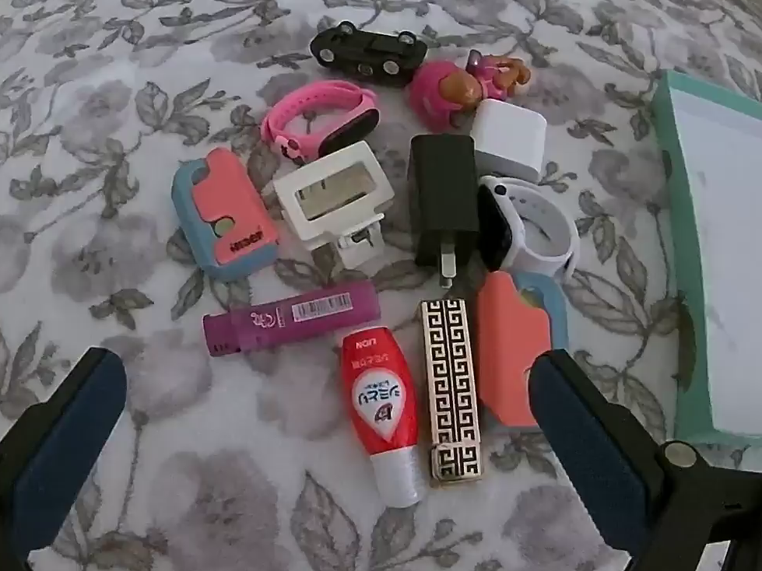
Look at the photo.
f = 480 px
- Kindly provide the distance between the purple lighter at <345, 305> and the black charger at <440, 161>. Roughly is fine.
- approx. 8 centimetres
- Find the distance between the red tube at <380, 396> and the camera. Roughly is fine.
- approx. 18 centimetres
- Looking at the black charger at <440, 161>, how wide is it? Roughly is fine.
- approx. 3 centimetres
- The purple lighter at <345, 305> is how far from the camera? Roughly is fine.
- approx. 21 centimetres
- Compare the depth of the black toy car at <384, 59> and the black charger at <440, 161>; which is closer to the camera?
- the black charger
